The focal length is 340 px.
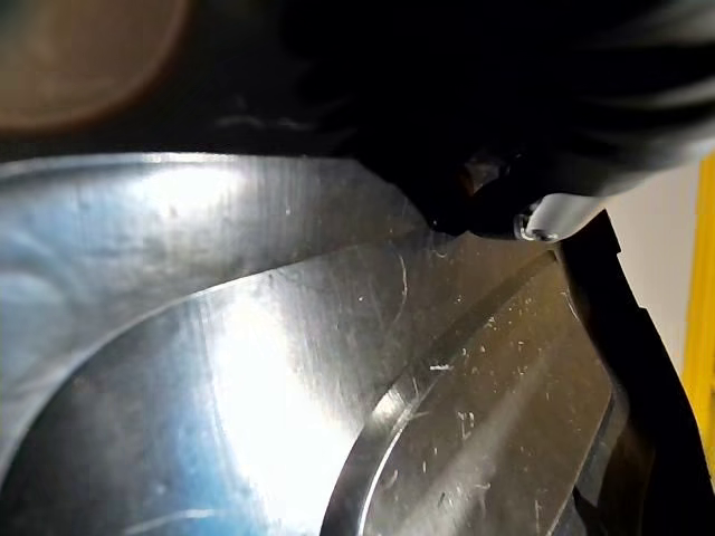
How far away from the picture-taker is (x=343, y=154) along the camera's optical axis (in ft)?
0.227

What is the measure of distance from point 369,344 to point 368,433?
0.020 m

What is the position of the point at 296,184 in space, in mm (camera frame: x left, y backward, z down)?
(13, -65, -18)

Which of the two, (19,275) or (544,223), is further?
(544,223)

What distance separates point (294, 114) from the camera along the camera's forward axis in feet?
0.198

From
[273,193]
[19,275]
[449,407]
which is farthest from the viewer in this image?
[449,407]

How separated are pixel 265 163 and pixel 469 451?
8.4 centimetres

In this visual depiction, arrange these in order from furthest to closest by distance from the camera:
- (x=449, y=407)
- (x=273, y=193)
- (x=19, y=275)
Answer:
(x=449, y=407)
(x=273, y=193)
(x=19, y=275)

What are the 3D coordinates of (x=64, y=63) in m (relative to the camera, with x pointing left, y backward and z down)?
(0.039, -0.044, -0.028)

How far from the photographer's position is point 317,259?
0.226 feet

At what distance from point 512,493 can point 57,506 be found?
0.333 ft

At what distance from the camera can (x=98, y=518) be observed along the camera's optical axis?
0.148 feet

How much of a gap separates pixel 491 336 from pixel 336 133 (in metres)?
0.073

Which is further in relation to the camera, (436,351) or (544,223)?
(436,351)

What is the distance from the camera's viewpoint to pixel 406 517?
0.071 m

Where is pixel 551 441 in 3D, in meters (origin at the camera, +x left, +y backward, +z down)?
(-0.063, -0.113, 0.056)

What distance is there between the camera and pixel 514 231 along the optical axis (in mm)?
73

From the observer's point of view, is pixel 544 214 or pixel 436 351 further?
pixel 436 351

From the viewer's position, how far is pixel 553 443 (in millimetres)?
114

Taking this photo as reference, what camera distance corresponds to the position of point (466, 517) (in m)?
0.081

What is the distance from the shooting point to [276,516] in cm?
5.9

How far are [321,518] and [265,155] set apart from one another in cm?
6.8

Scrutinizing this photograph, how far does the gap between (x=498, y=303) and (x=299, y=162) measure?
0.075 meters
